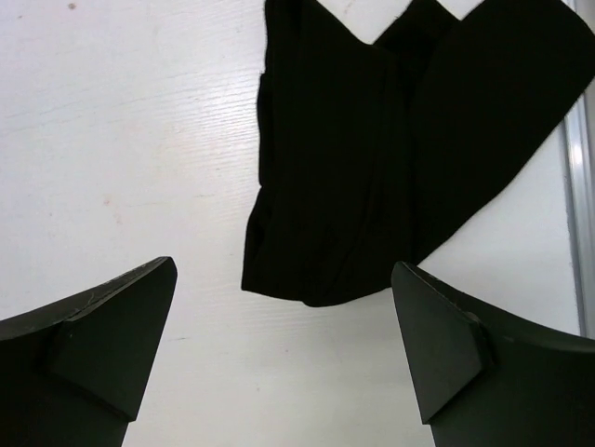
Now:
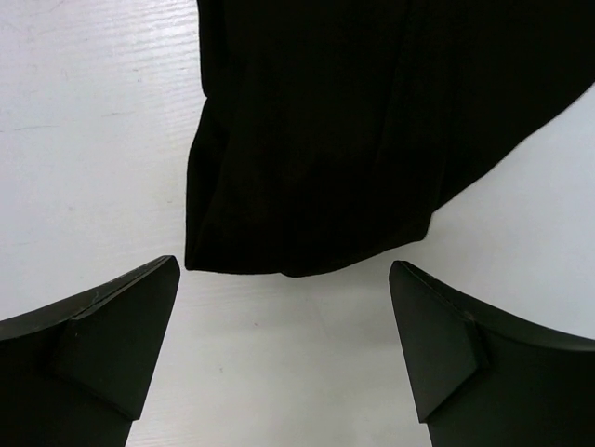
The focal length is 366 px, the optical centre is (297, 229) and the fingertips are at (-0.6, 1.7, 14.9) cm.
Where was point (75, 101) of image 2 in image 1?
[178, 188]
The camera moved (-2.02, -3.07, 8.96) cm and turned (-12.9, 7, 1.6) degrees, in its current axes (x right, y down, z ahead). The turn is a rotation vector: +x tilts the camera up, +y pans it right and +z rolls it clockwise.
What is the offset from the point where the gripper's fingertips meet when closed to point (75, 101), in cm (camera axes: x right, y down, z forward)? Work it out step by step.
In image 1: (178, 188)
Lens distortion: small
Without the rotation = (178, 188) rotated by (12.9, -7, -1.6) degrees = (116, 101)
Parallax in x = 116 - 75 = 41 px
Pixels from centre = 116 - 297 = -181 px
Depth = (focal length × move right - pixels from centre × move ahead) / parallax = (366 × (-2.02) - (-181) × 8.96) / 41 = (-739.32 - (-1621.76)) / 41 = 882.44 / 41 = 21.5 cm
Right of the camera ≈ -13.3 cm
Down from the camera ≈ -7.6 cm
Offset = (right, down, depth) - fingertips = (-13.3, -7.6, 21.5) - (-0.6, 1.7, 14.9) = (-12.7, -9.3, 6.6) cm
Is that point where the fingertips would close? no
